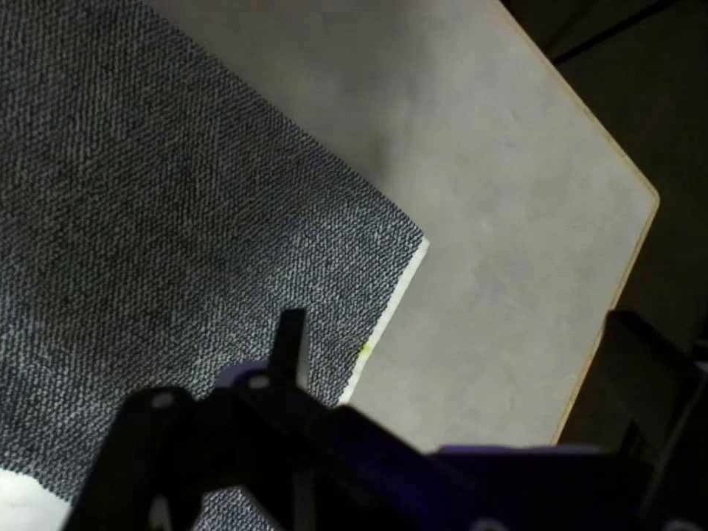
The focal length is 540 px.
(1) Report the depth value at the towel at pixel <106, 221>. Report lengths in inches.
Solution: Roughly 12.0 in.
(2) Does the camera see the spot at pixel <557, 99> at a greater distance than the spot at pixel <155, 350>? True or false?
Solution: True.
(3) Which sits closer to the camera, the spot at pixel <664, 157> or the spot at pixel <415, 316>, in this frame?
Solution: The spot at pixel <415, 316>.
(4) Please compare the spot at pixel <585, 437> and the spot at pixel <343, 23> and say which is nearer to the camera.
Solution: The spot at pixel <343, 23>.
